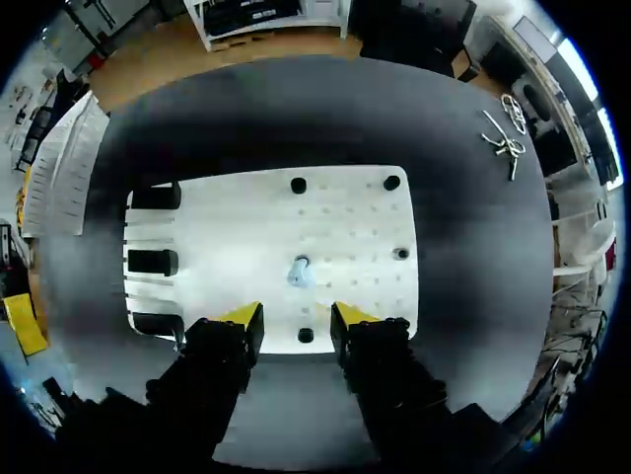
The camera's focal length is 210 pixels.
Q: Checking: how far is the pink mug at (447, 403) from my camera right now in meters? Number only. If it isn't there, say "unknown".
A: unknown
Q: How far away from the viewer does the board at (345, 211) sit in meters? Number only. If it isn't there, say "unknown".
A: 0.169
